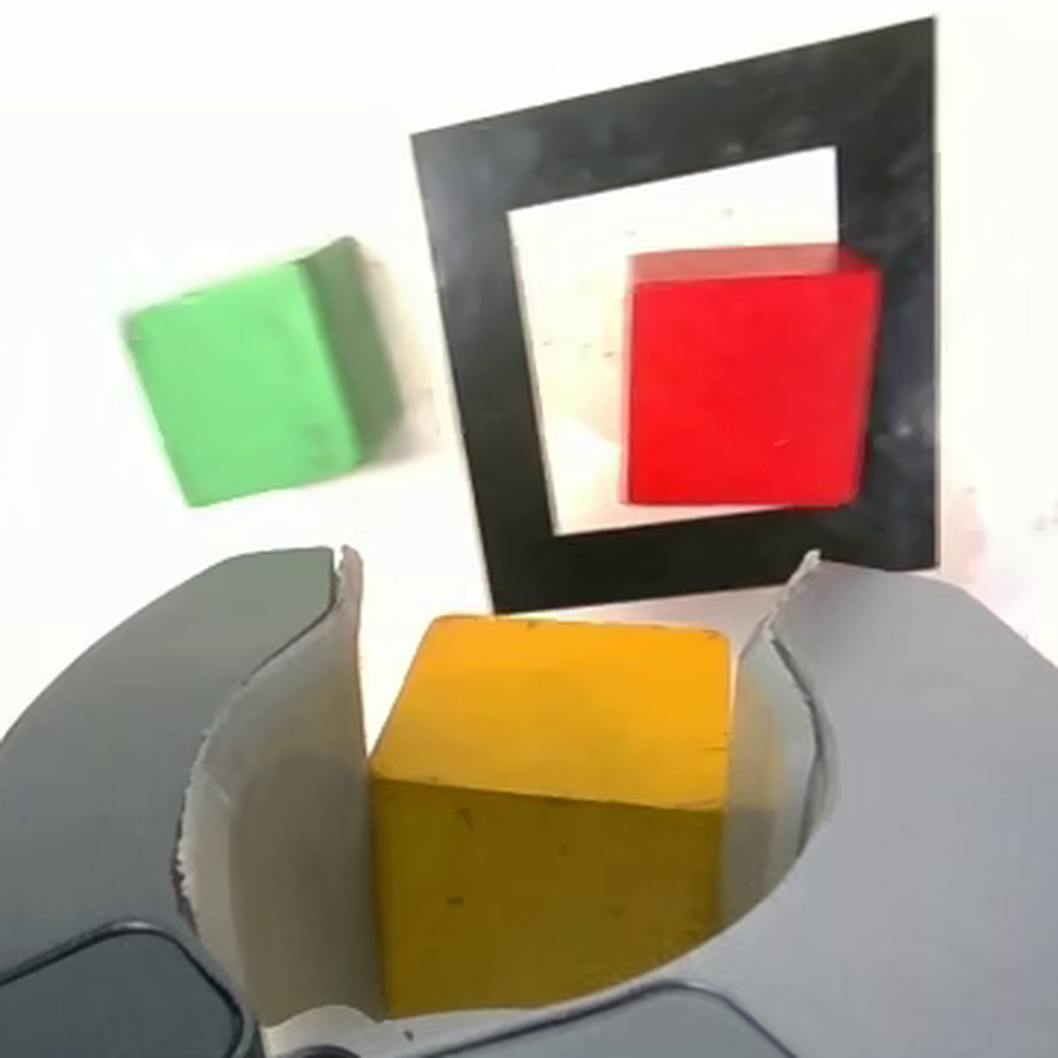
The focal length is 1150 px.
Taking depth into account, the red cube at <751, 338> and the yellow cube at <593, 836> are 11.7 cm apart.
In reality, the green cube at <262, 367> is 4.8 cm wide.
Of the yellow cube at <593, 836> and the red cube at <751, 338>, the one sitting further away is the red cube.
